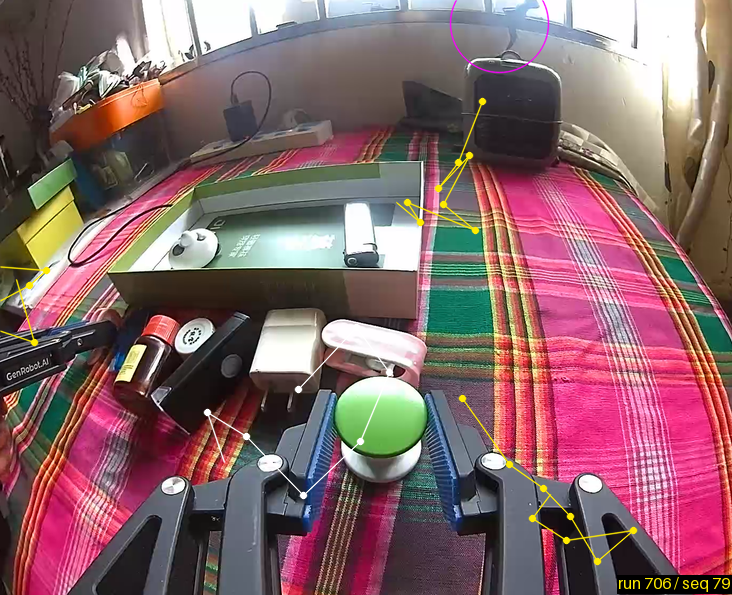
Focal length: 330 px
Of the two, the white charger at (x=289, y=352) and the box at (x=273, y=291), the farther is the box.
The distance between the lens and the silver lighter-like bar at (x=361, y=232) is 230mm.
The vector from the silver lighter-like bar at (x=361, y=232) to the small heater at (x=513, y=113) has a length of 244mm.
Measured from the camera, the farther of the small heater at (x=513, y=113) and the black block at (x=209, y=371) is the small heater.
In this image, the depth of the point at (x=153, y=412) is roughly 146mm.
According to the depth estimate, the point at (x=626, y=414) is 117mm from the camera.
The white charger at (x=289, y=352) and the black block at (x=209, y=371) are 42mm apart.
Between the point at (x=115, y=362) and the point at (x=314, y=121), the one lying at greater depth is the point at (x=314, y=121).
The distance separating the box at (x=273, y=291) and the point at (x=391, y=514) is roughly 133mm.
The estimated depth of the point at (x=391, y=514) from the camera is 107mm.
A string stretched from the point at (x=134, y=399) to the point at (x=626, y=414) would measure 253mm.
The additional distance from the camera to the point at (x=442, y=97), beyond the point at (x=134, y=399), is 302mm.
